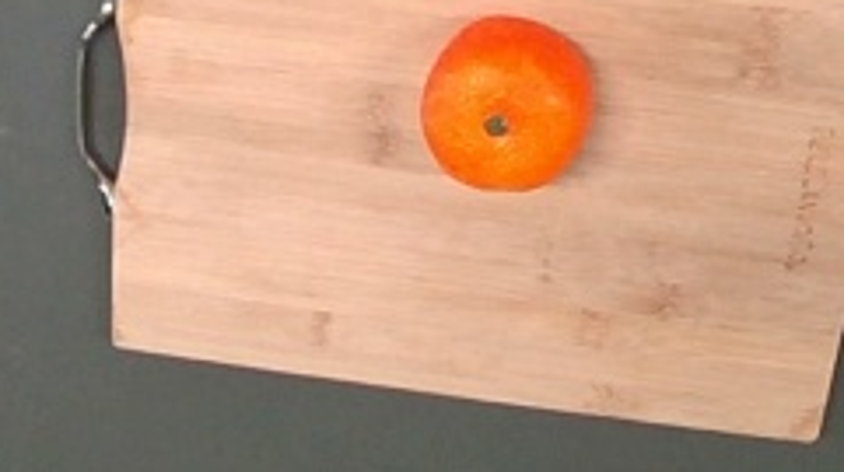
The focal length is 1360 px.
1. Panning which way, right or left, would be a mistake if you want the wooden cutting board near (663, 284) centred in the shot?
left
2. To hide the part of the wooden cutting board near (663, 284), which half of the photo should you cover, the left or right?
right
